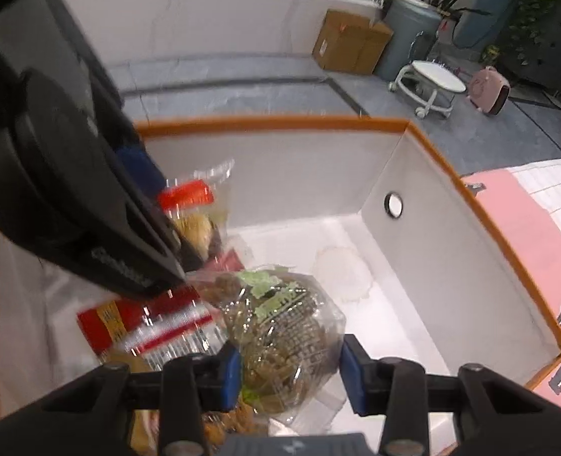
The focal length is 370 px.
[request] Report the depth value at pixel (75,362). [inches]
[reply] 8.5
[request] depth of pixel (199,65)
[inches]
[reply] 50.7
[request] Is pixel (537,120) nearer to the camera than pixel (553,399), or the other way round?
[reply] pixel (553,399)
